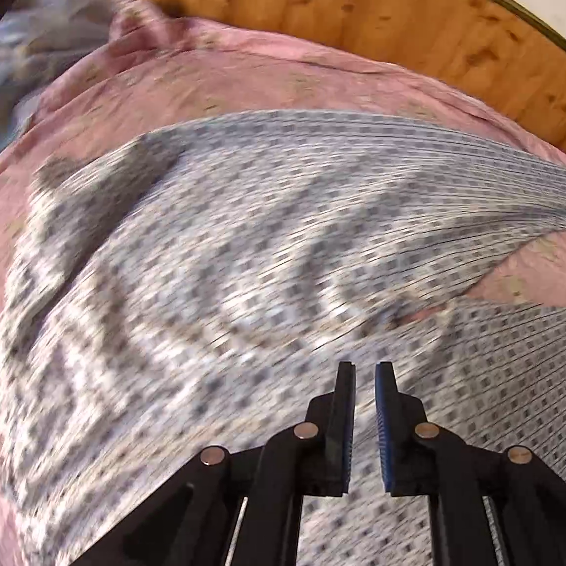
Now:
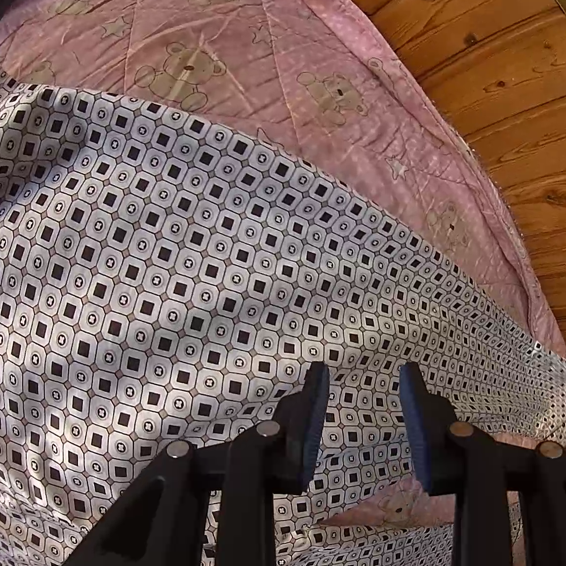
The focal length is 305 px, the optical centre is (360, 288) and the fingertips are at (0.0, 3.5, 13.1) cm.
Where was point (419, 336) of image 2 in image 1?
[441, 169]
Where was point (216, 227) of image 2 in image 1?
[284, 156]
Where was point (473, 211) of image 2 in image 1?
[429, 100]
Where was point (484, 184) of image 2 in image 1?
[423, 79]
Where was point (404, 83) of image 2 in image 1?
[333, 55]
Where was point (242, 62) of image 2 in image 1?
[234, 93]
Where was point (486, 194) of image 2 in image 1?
[429, 84]
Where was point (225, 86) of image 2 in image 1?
[237, 106]
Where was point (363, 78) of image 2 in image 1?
[305, 68]
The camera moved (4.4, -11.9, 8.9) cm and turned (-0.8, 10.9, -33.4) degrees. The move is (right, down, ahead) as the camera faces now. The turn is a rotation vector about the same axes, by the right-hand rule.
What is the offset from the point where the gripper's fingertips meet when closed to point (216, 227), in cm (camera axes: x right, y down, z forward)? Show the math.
In image 1: (284, 156)
Lens distortion: too large to triangulate
Depth ≈ 14.2 cm
Right of the camera ≈ -7.4 cm
Down from the camera ≈ -3.1 cm
From the fingertips = (right, down, depth) - fingertips = (-7.4, -3.1, 14.2) - (0.0, 3.5, 13.1) = (-7.4, -6.6, 1.1) cm
Between the fingers? no
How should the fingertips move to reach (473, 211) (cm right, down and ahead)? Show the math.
In image 1: (429, 100)
Lens distortion: too large to triangulate
Depth ≈ 32.5 cm
Right of the camera ≈ 13.0 cm
Down from the camera ≈ -8.9 cm
From the fingertips = (right, down, depth) - fingertips = (13.0, -8.9, 32.5) - (0.0, 3.5, 13.1) = (13.0, -12.4, 19.4) cm
Between the fingers? no
